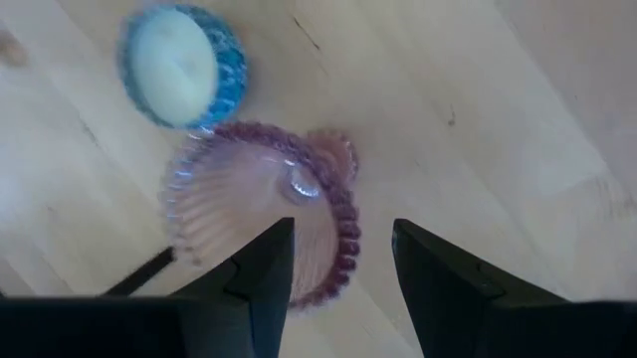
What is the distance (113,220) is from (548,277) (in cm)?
29.3

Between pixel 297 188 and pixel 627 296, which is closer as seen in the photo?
pixel 297 188

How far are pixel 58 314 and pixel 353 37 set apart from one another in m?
0.162

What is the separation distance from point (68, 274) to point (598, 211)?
38.8 centimetres

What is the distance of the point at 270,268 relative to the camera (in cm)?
7.1

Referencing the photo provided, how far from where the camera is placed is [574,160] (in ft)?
0.497

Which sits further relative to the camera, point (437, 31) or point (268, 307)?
point (437, 31)

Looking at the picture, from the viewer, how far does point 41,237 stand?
0.281 meters

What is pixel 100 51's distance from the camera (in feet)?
0.686

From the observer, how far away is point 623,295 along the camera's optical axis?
0.532 ft

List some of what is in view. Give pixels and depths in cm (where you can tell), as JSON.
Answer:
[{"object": "blue-patterned holder", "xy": [183, 65], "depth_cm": 16.2}, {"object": "pink holder", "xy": [263, 213]}]

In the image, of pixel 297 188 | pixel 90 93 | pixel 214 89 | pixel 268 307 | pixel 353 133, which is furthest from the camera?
pixel 90 93

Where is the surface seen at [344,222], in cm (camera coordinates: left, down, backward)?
(-0.8, 1.3, -9.7)

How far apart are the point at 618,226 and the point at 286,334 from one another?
0.206 m

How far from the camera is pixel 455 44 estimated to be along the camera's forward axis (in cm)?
15.2

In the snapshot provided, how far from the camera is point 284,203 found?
0.134m

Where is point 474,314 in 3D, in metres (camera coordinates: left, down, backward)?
(-0.030, 0.026, -0.062)

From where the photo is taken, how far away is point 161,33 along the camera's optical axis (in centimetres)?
15.9
